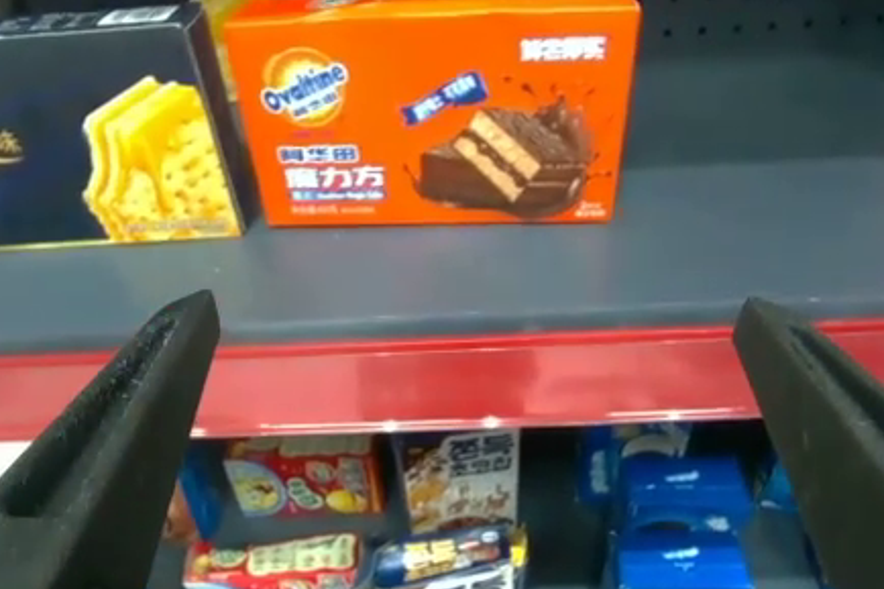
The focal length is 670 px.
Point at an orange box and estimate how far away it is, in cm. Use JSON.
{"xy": [434, 100], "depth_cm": 28.7}
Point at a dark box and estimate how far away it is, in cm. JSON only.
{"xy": [45, 121], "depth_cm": 28.8}
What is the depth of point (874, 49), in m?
0.47
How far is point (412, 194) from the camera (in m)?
0.32
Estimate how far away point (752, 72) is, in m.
0.47
